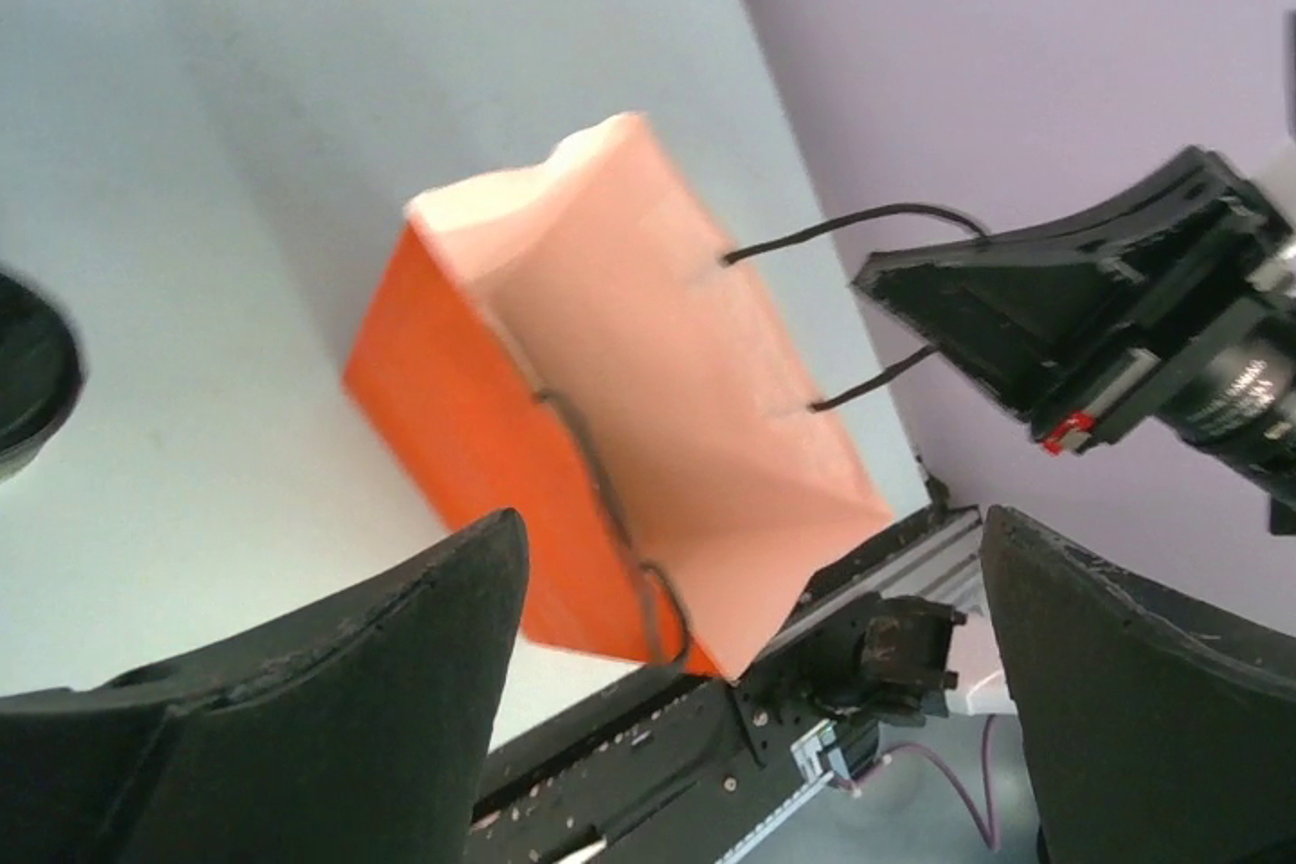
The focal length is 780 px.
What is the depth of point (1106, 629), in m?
0.096
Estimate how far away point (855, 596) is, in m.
0.734
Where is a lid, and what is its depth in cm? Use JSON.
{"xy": [40, 377], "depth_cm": 29.9}
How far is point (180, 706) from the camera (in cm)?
6.1
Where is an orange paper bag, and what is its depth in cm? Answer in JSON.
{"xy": [558, 287], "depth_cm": 31.6}
